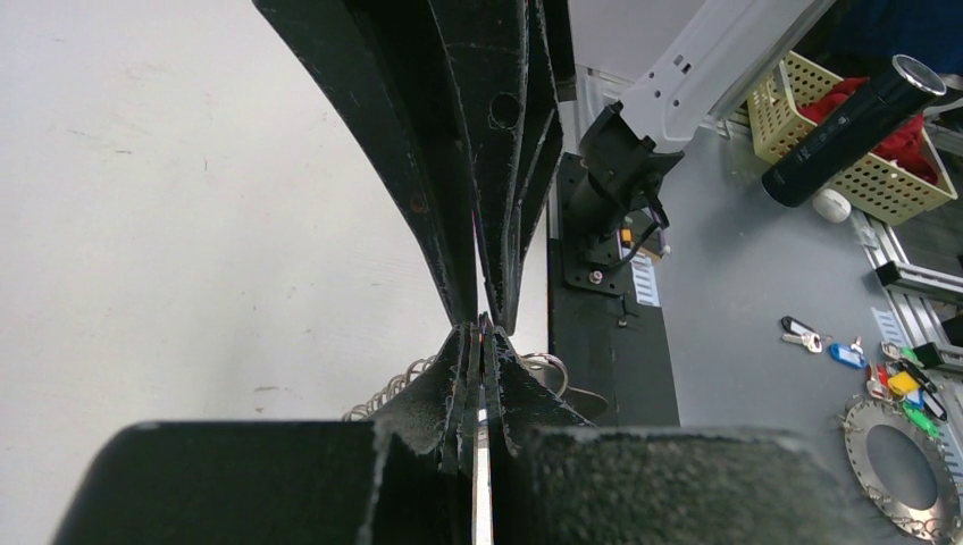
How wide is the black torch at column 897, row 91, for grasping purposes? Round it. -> 7 centimeters
